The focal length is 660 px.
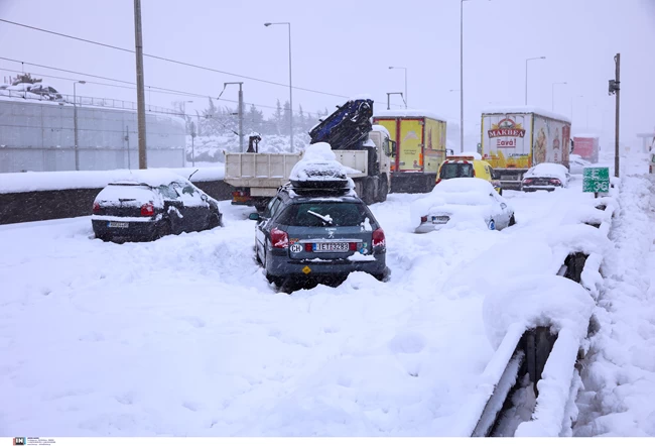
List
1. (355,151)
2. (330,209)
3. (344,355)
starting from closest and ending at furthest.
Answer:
(344,355) < (330,209) < (355,151)

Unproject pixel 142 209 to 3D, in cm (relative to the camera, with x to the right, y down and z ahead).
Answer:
(-383, -28, 1361)

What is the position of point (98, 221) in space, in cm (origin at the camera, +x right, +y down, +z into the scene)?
(-481, -3, 1380)

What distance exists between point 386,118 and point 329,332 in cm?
2287

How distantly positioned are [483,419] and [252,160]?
15.9 m

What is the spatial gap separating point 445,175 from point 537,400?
19.9 meters

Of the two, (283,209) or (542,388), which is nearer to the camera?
(542,388)

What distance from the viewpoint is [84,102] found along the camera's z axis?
6462 cm

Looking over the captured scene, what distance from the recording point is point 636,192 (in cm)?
2727

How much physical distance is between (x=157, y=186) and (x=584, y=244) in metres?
9.17

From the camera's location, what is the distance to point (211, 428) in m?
4.35

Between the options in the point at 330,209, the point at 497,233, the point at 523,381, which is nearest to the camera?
the point at 523,381

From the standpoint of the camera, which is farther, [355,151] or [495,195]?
[355,151]

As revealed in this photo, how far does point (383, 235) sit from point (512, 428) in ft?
17.9

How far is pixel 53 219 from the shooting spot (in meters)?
16.7

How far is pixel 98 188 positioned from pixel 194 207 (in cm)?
420

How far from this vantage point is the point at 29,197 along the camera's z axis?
16.0m

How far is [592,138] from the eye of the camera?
74.9 metres

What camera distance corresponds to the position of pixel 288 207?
915 centimetres

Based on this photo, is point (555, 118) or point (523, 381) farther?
point (555, 118)

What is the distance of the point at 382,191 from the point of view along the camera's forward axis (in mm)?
24344

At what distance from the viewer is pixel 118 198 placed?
45.1 feet

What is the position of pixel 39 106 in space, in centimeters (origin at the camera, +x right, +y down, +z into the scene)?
(-2457, -994, 5609)
